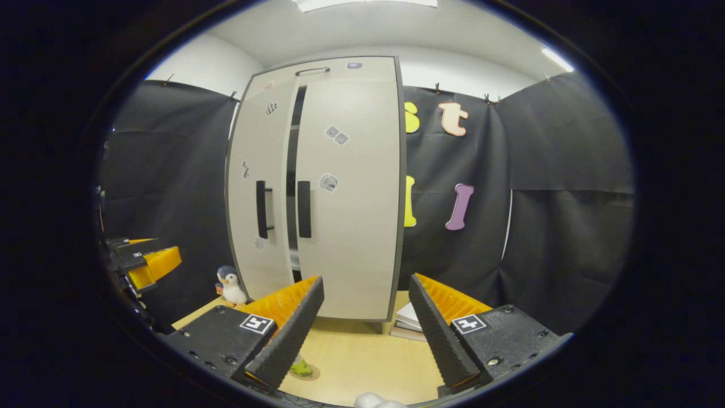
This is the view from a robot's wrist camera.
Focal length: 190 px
What's the camera's distance to the spot at pixel (261, 137)? Round it. Write numbers in words. Fifteen inches
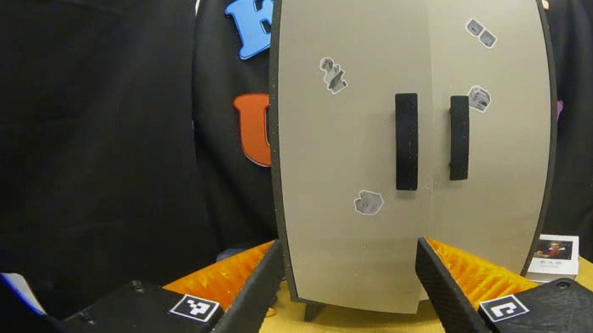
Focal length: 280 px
What's the camera's distance to the spot at pixel (223, 221)? Round it. Write numbers in words. Forty-six inches
